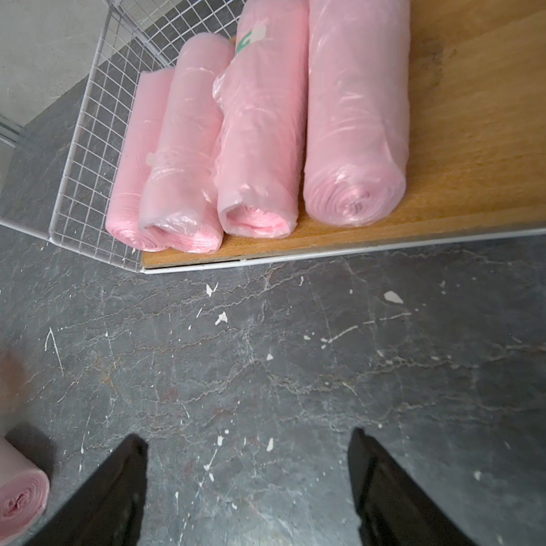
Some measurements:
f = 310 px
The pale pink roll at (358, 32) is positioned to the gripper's right.
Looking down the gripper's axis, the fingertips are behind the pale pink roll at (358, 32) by 0.10m.
